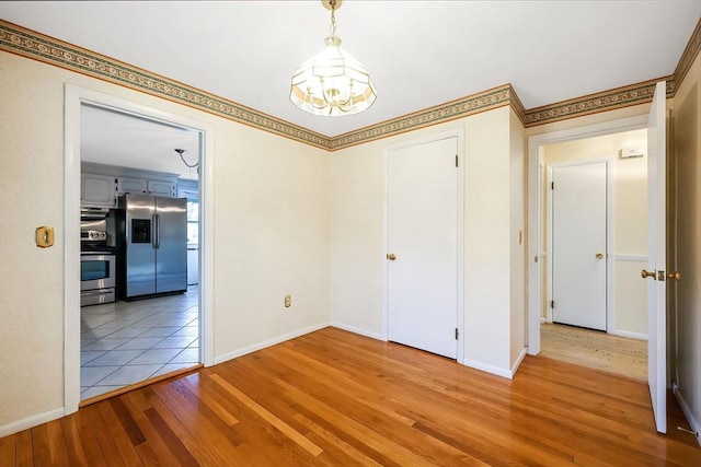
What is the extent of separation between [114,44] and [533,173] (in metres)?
3.54

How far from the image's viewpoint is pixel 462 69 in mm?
2150

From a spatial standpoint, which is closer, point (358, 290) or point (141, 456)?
point (141, 456)

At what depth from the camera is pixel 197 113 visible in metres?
2.51

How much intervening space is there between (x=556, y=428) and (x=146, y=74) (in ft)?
12.2

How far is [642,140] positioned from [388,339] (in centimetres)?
372

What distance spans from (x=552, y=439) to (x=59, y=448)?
110 inches

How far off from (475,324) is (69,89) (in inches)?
137

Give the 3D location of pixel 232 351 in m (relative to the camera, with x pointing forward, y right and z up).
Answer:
(2.74, -1.11, -1.12)

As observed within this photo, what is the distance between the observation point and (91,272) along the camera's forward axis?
15.3ft

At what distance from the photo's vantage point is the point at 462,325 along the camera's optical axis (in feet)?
8.66

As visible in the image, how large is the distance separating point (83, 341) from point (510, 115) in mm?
4857

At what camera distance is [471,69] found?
2.15m

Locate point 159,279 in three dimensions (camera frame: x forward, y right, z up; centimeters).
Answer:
(534, -352, -85)

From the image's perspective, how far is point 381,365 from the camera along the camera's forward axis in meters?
2.63

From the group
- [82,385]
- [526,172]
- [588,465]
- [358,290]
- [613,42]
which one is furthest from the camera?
[358,290]

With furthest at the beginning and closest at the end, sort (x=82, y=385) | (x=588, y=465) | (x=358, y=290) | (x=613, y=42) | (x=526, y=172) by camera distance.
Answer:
(x=358, y=290) > (x=526, y=172) > (x=82, y=385) > (x=613, y=42) > (x=588, y=465)

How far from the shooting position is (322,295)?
12.0 feet

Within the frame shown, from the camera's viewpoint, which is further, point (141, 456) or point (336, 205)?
point (336, 205)

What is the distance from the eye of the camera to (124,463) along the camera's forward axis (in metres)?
1.52

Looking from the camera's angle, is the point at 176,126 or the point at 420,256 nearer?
the point at 176,126

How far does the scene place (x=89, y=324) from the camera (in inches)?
151

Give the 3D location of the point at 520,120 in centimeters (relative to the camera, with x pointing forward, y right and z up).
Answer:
(276, 162, 107)
